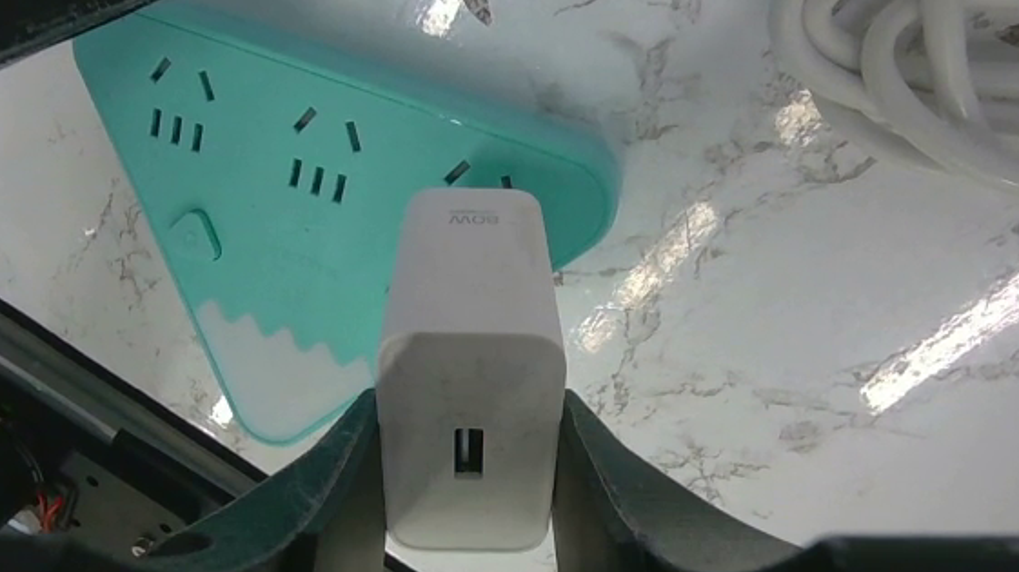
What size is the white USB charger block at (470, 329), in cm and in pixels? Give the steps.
Real size ≈ 7.3 cm
Opposite edges: (470, 189), (470, 549)
Apparent size = 549 - 189 = 360 px
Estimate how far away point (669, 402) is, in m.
0.236
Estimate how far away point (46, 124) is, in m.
0.245
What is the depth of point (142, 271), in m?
0.268
